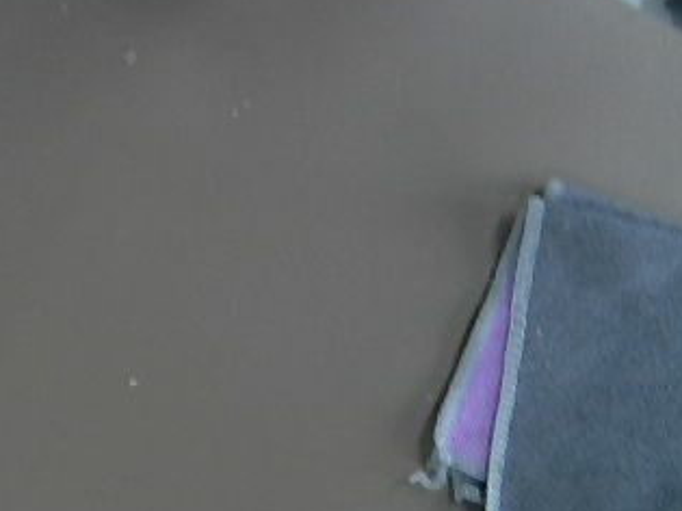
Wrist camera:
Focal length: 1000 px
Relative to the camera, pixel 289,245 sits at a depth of 38.7 centimetres.
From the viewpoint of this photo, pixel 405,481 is 37.5 centimetres away.
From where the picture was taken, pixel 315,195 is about 38.9 centimetres away.
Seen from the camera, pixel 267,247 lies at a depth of 38.7 centimetres.
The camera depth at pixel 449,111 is 39.3 centimetres.
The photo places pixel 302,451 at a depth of 37.6 centimetres.
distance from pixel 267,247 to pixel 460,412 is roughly 9.6 centimetres
